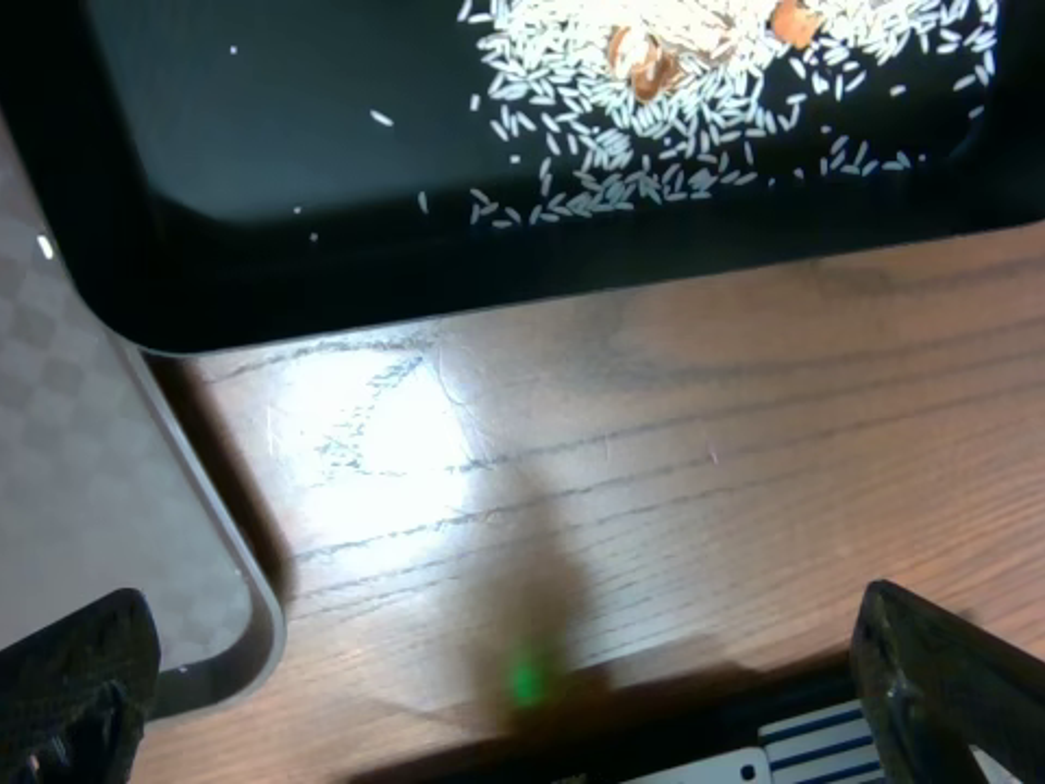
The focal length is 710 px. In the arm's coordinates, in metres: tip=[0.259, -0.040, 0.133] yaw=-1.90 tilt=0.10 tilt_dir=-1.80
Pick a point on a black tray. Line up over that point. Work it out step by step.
Black tray: pixel (170, 164)
Spot straight below the gripper: (447, 311)
Error right in the image: about -0.078 m
Error up in the image: about 0.047 m
Image right, in the arm's axes = (cos(yaw), sin(yaw)) = (cos(-1.90), sin(-1.90)) = (-0.323, -0.946)
Image up, in the arm's axes = (-sin(yaw), cos(yaw)) = (0.946, -0.323)
Move = error right * image right + error up * image up = -0.078 * (-0.323, -0.946) + 0.047 * (0.946, -0.323) = (0.070, 0.059) m
New position = tip + move = (0.259, -0.040) + (0.070, 0.059) = (0.329, 0.019) m
Length of the move = sqrt(0.070^2 + 0.059^2) = 0.092 m
Lined up before the move (within 0.02 m)? 0.092 >= 0.02, so no
